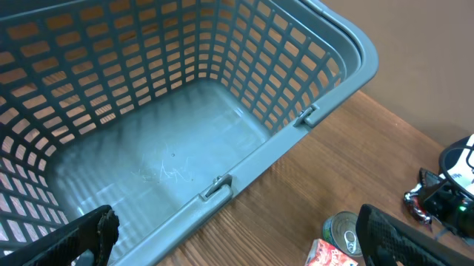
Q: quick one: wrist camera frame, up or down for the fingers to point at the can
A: Down.
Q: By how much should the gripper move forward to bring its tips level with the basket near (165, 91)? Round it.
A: 15 in.
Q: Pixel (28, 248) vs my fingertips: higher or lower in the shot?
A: Lower.
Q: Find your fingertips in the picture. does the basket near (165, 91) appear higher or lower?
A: Higher.
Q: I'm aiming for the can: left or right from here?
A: Right.
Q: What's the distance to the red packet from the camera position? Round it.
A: 15 in.
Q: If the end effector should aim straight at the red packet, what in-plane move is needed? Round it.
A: Right by 6 in, then down by 11 in.
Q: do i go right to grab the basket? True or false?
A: False.
